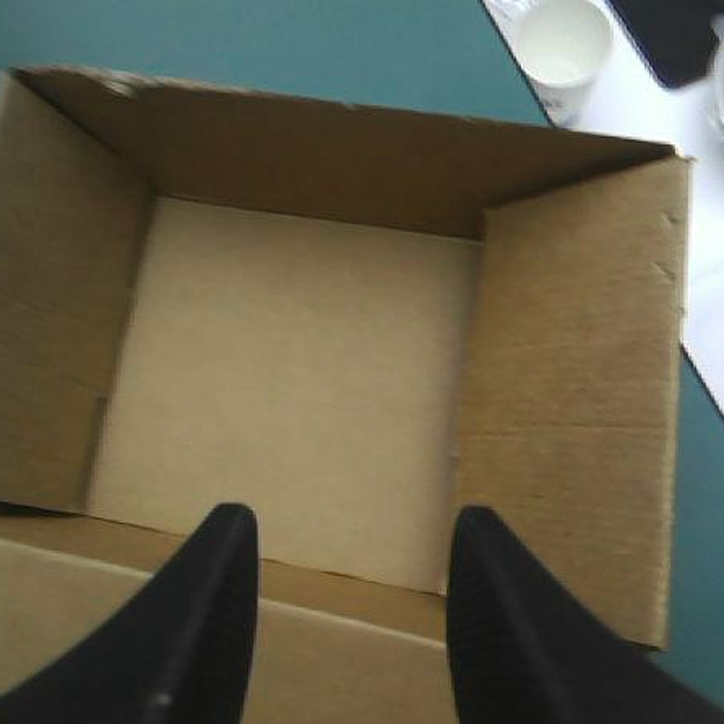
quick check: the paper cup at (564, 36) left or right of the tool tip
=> Right.
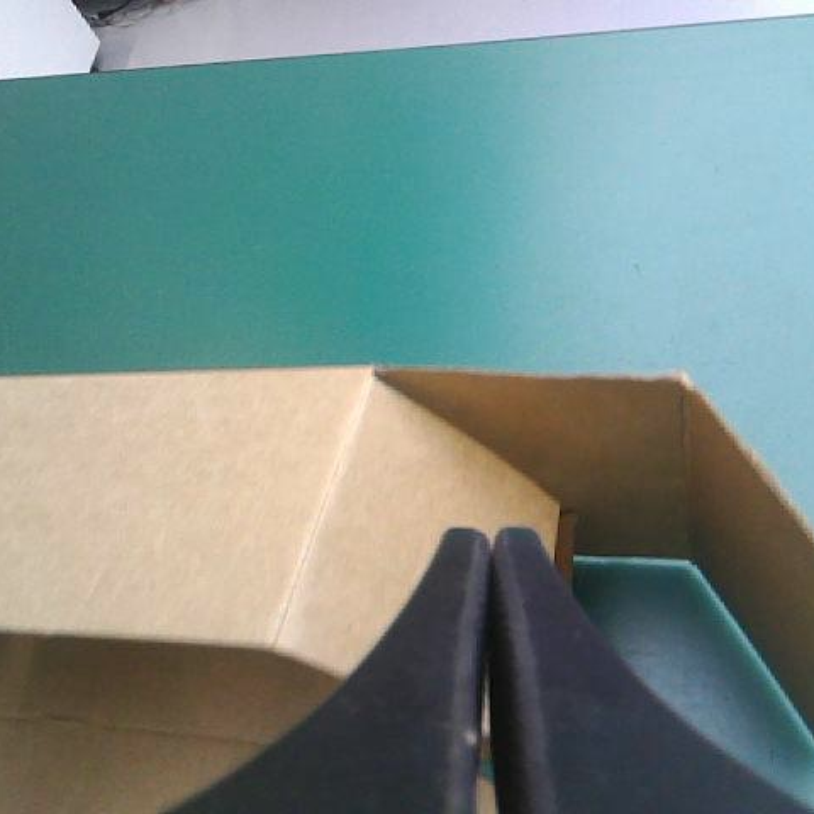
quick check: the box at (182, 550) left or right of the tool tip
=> Left.
